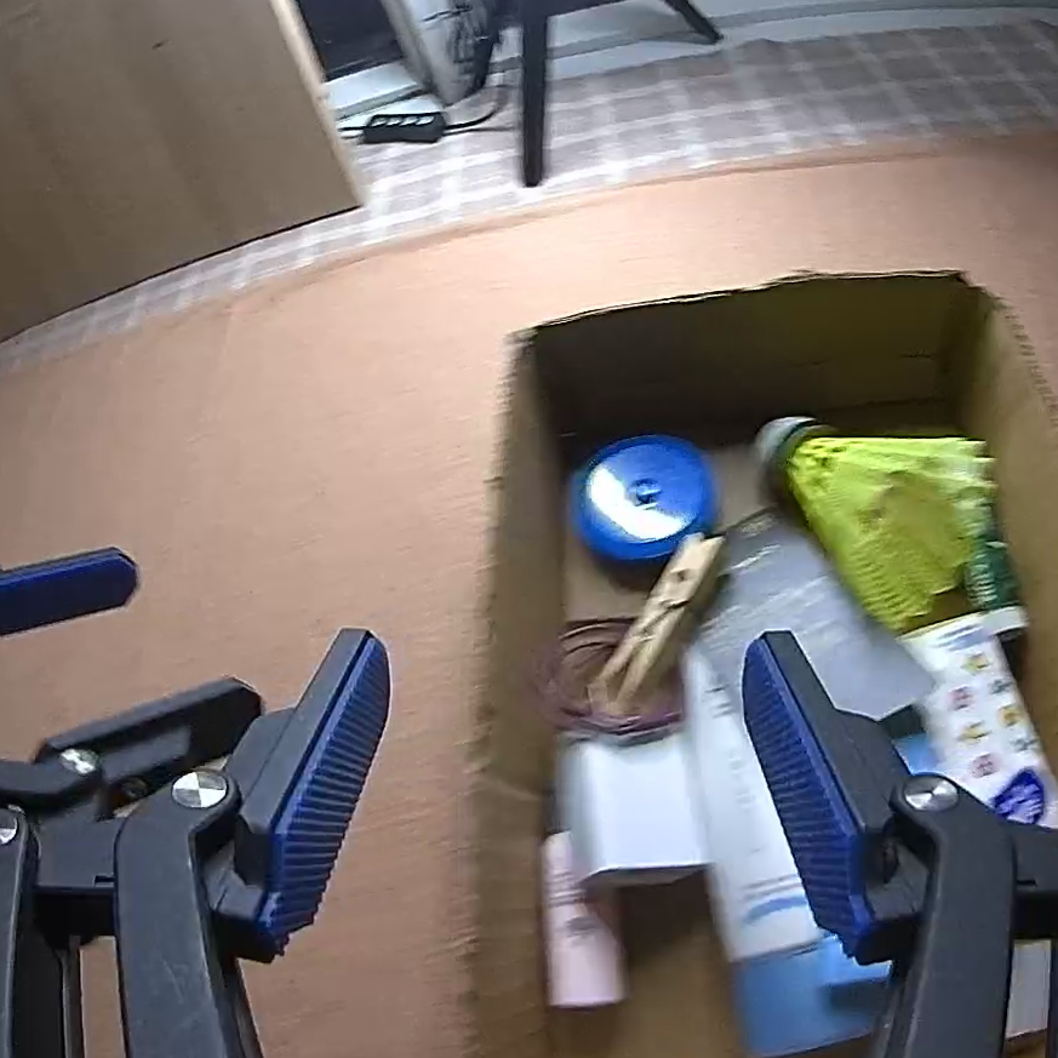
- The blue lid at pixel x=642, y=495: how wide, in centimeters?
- Probably around 5.0 centimeters.
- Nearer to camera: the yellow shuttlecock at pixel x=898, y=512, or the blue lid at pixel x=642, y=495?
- The yellow shuttlecock is nearer.
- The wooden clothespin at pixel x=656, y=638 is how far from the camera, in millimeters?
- About 220 millimeters from the camera.
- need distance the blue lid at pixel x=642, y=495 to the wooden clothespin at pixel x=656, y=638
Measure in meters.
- Just about 0.058 meters.
